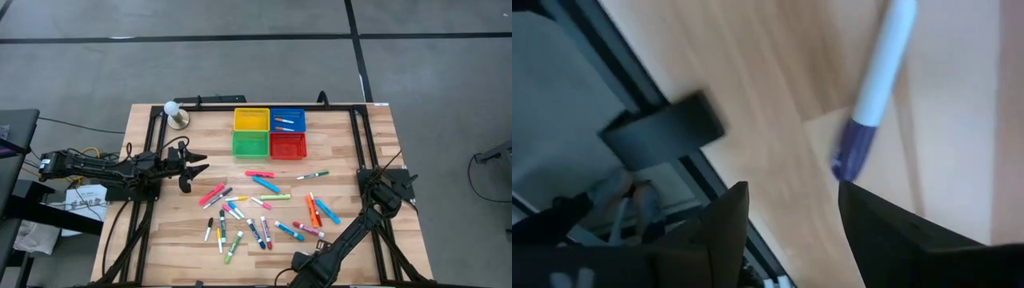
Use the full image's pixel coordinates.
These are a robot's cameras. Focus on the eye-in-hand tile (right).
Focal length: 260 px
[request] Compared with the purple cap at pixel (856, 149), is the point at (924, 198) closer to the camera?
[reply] nope
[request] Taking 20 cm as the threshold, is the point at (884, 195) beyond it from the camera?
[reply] nope
